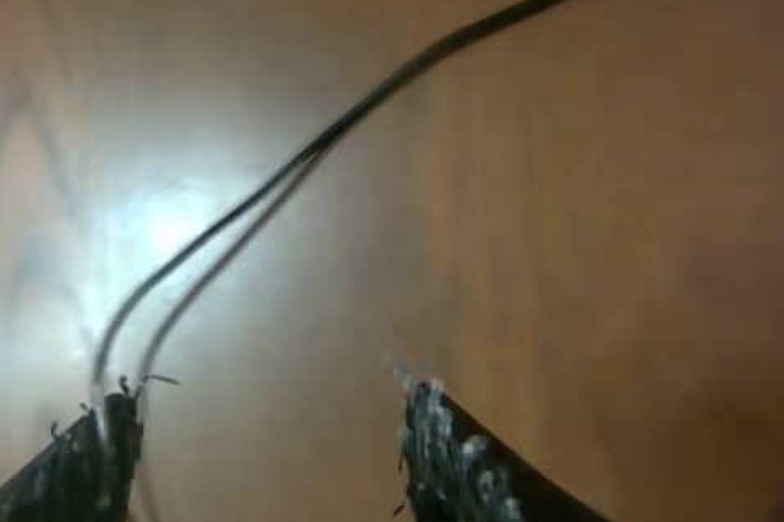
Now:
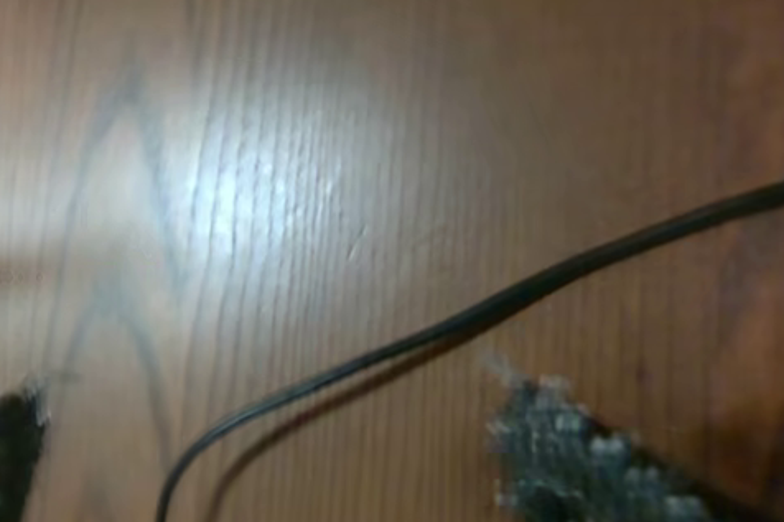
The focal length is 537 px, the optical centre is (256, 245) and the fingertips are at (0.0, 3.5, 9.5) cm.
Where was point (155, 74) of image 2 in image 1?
[38, 84]
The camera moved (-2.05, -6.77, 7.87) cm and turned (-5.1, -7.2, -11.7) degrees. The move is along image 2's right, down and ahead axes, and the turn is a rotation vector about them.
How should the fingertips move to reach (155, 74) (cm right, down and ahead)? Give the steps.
Same point in image 1: (38, 84)
Lens distortion: small
With the camera's turn undone = (38, 84) rotated by (5.1, 7.2, 11.7) degrees = (148, 3)
Shift in y = 3 - 74 = -71 px
Pixels from centre = 3 - 245 = -242 px
Depth = (focal length × move down - pixels from centre × move ahead) / shift = (537 × (-6.77) - (-242) × 7.87) / (-71) = (-3635.49 - (-1904.54)) / (-71) = -1730.95 / (-71) = 24.4 cm
Right of the camera = (x - centre x) × depth / focal length = (155 - 256) × 24.4 / 537 = -4.6 cm
Down from the camera = (y - centre y) × depth / focal length = (74 - 245) × 24.4 / 537 = -7.8 cm
Offset = (right, down, depth) - fingertips = (-4.6, -7.8, 24.4) - (0.0, 3.5, 9.5) = (-4.6, -11.3, 14.9) cm
Between the fingers? no
